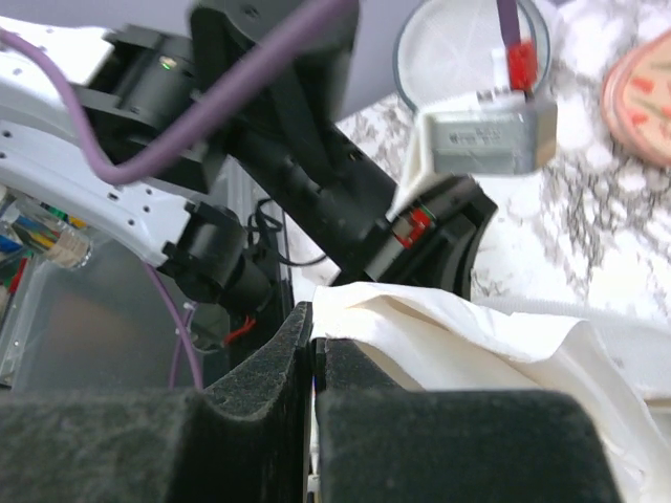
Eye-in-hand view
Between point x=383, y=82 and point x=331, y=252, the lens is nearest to point x=331, y=252.
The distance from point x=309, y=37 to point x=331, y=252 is 11 cm.
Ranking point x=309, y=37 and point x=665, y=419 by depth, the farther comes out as point x=665, y=419.
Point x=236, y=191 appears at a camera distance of 68 cm.
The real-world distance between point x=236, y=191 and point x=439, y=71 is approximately 33 cm.
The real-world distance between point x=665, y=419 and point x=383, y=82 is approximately 54 cm.
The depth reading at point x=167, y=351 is 58 cm.
